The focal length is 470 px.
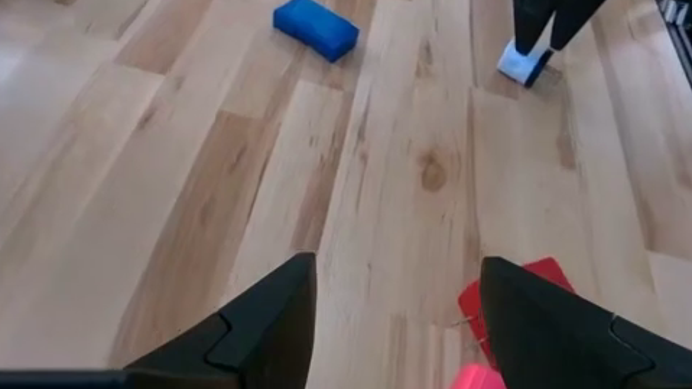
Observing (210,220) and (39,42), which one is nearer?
(210,220)

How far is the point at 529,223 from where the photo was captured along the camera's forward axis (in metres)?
0.31

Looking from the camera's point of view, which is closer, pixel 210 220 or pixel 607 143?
pixel 210 220

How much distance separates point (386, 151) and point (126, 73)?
18.7 centimetres

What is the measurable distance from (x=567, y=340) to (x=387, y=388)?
0.18 metres

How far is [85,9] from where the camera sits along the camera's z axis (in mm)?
353

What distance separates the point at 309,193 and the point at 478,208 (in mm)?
113

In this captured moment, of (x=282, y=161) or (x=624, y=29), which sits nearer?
(x=282, y=161)

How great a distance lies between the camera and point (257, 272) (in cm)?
25.8

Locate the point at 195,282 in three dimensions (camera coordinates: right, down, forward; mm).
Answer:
(-79, 47, 248)

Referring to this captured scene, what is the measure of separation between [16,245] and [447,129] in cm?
27.8

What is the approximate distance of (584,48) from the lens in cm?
44.9

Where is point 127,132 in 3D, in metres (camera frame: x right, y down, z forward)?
(-0.137, -0.039, 0.296)

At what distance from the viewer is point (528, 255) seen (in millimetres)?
297

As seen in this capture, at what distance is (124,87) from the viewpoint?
12.47 inches

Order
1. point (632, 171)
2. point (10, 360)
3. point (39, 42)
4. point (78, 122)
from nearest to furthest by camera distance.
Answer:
point (10, 360) → point (78, 122) → point (39, 42) → point (632, 171)

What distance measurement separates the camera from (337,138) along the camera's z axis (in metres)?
0.33

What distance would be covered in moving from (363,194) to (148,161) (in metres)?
0.13

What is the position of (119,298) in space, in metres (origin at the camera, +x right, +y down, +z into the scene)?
(-0.114, 0.052, 0.236)

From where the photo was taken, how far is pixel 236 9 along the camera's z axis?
0.39 meters

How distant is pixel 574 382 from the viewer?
0.222 feet

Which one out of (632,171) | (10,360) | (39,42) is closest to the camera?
(10,360)
